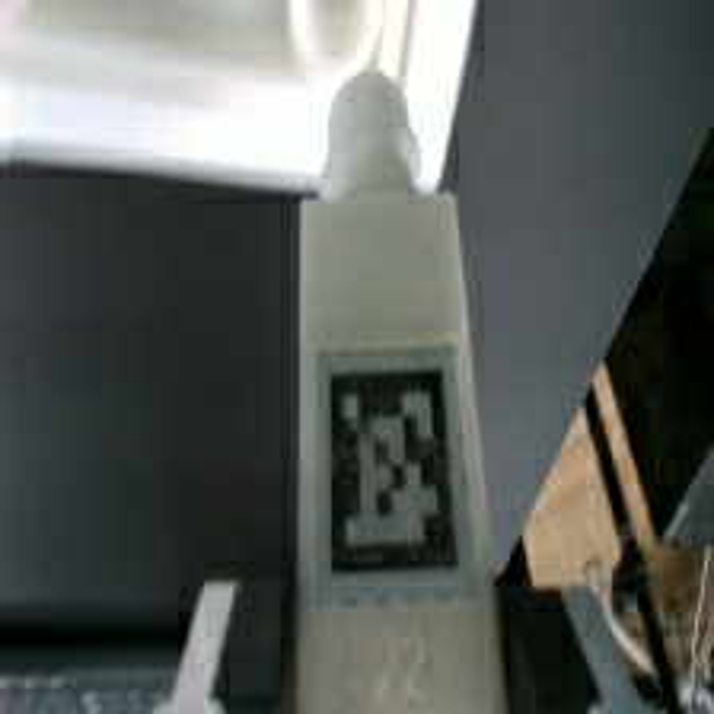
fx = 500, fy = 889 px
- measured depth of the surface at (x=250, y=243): 0.266 m.
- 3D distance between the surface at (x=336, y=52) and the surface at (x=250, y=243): 0.093 m.
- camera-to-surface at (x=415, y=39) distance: 0.190 m.
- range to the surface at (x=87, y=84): 0.200 m.
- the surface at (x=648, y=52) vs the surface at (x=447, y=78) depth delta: 0.039 m.
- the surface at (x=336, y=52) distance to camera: 0.195 m.
